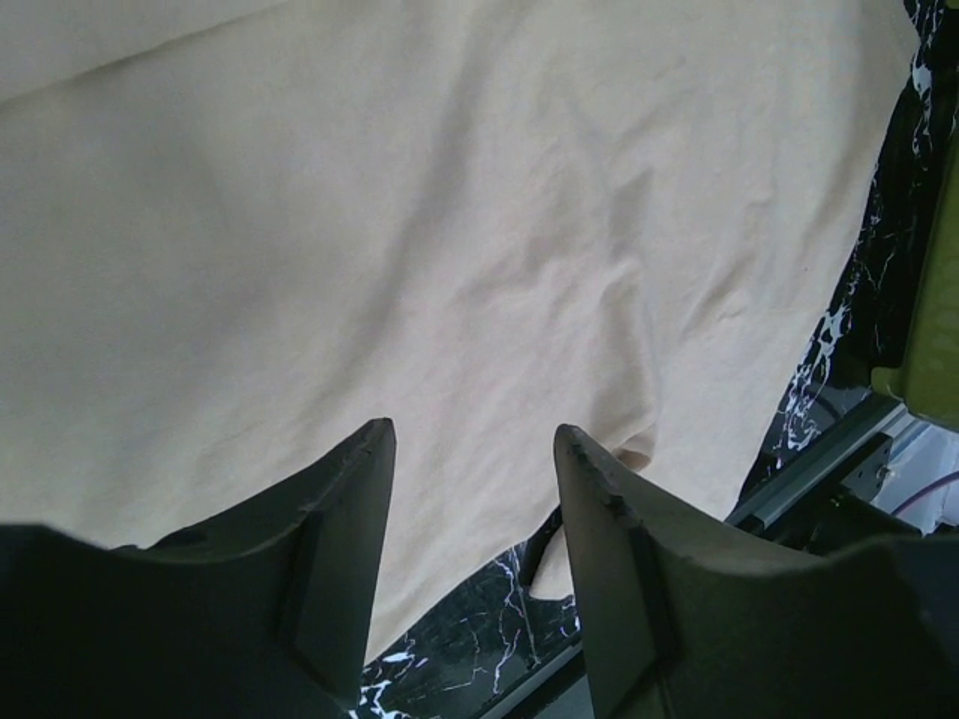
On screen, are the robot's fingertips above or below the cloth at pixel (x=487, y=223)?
below
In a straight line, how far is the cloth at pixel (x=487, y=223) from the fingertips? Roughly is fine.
4 inches
